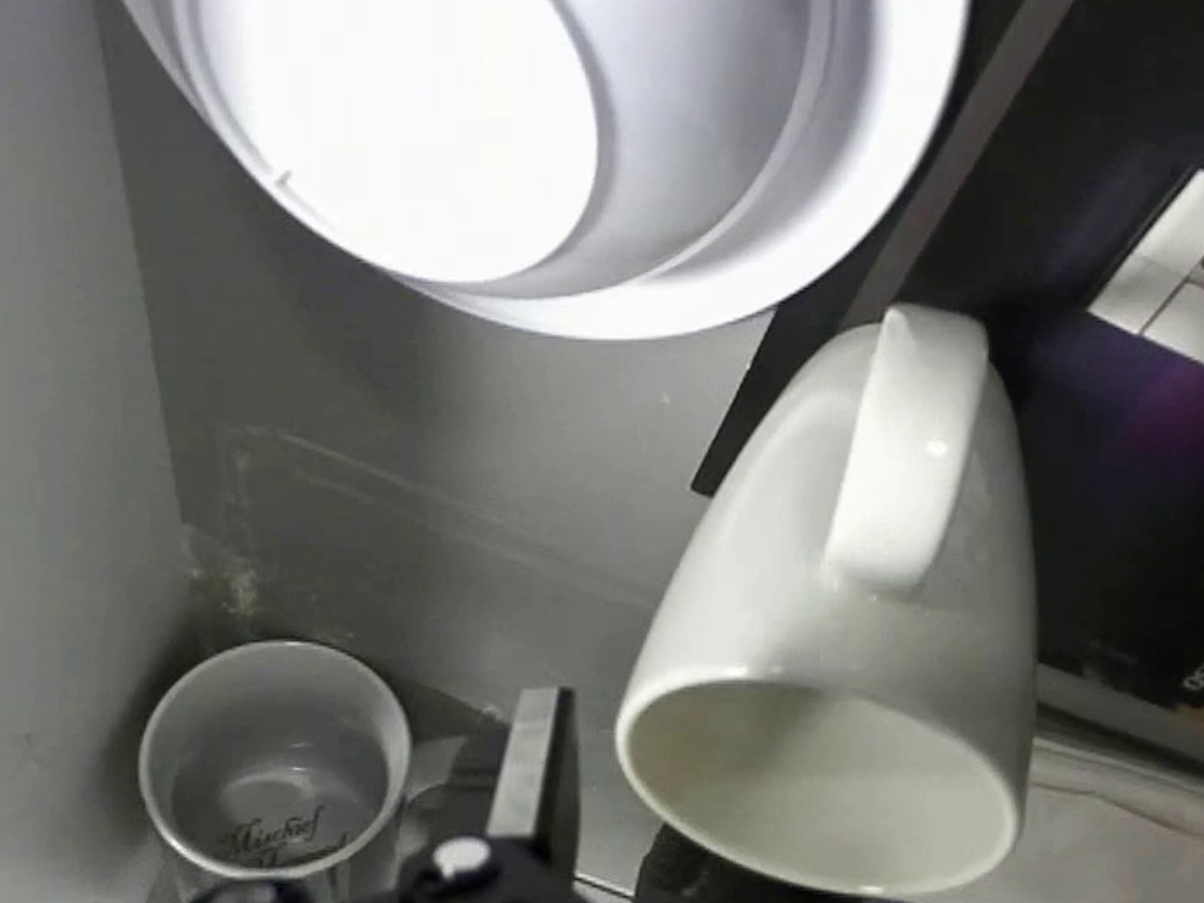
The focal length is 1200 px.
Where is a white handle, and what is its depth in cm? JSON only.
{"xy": [933, 356], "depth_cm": 20.7}
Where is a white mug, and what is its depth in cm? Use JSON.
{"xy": [885, 435], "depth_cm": 19.0}
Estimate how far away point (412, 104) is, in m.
0.19
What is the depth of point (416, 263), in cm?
21.1
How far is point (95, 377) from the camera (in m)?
0.31
